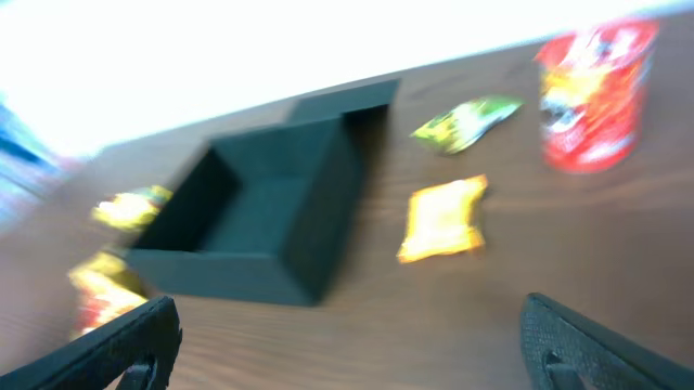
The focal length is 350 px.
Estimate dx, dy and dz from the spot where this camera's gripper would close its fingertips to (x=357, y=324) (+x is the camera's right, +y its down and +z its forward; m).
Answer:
(0.011, 0.070, 0.185)

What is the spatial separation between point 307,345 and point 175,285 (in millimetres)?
171

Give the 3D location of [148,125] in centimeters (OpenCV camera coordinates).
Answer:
(-50.1, -17.5, 89.5)

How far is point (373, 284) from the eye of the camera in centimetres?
30.2

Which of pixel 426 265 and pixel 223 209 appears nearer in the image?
pixel 426 265

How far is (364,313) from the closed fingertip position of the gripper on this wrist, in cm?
20.1

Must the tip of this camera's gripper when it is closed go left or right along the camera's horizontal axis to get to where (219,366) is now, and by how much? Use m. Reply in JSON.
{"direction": "left", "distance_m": 0.106}

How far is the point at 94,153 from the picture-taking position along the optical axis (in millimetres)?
900

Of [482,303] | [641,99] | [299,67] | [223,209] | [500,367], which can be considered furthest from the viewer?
[299,67]

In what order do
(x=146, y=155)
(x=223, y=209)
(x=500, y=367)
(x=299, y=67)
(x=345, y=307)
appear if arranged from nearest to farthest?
(x=500, y=367), (x=345, y=307), (x=223, y=209), (x=299, y=67), (x=146, y=155)

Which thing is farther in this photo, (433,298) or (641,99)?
(641,99)

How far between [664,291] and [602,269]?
33 mm

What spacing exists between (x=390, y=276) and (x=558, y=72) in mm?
210

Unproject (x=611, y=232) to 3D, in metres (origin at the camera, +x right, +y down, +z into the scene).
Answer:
(0.198, 0.029, 0.258)

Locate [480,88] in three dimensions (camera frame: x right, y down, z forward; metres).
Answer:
(0.181, -0.139, 0.461)

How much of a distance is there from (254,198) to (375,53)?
0.339m

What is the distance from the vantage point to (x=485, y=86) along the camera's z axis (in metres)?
0.462

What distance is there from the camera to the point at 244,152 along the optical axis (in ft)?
1.482

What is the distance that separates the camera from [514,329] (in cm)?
23.4

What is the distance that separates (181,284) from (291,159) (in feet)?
0.614

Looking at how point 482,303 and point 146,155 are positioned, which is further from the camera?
point 146,155

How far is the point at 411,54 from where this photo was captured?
1.954 feet

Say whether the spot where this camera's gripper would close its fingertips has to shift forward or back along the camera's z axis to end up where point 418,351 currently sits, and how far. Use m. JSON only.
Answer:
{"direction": "forward", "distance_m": 0.152}

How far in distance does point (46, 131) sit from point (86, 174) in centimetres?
41.2

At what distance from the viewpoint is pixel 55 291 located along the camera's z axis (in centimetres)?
47.9

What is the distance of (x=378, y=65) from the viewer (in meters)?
0.624

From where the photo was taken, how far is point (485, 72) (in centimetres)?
48.8
